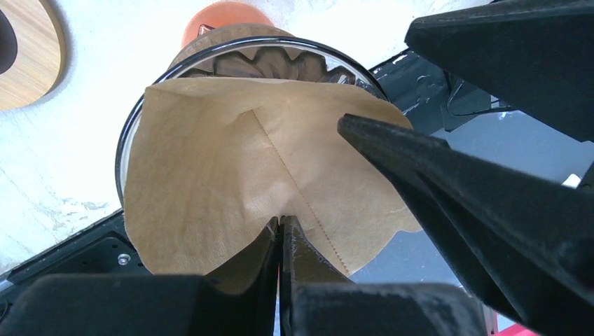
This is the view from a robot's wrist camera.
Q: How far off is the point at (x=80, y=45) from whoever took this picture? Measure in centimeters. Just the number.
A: 23.9
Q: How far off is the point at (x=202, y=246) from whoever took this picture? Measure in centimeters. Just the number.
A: 13.0
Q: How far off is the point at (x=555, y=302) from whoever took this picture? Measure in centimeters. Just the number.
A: 7.4
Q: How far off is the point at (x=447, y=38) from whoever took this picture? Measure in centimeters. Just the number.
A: 10.1
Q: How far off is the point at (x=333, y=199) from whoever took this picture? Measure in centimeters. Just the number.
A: 15.7
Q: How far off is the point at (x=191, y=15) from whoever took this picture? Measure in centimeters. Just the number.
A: 24.8
